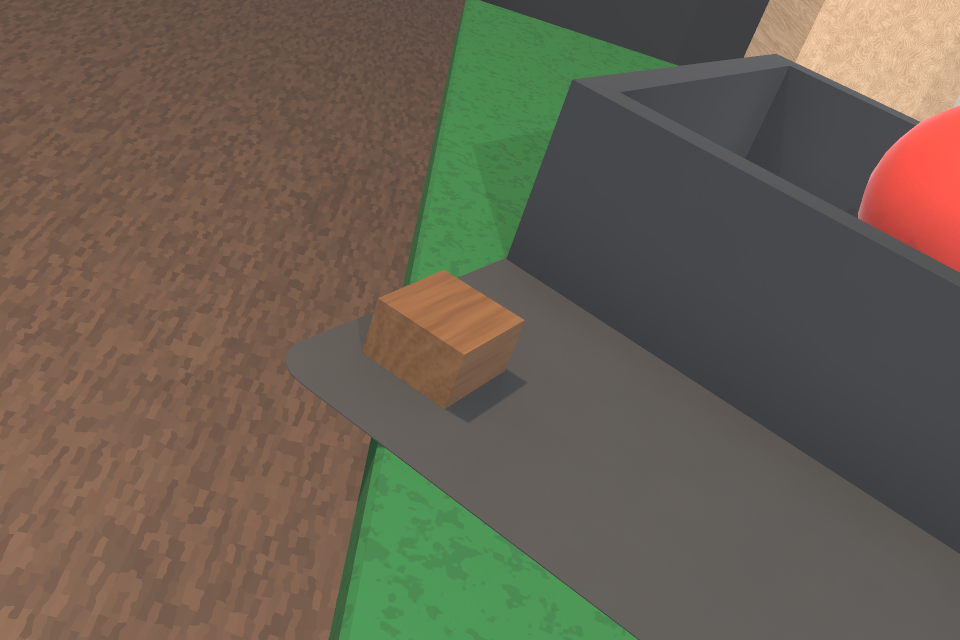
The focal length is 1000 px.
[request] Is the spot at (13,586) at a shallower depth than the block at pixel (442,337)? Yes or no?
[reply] No
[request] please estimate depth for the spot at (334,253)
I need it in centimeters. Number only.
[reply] 164.4
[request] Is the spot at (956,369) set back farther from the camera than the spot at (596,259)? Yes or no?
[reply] No
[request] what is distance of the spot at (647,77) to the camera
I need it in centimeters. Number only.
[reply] 38.8
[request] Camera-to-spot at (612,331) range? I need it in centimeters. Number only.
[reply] 36.8
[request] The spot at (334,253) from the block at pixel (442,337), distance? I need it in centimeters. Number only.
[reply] 137.9
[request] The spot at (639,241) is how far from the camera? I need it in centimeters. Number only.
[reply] 35.4
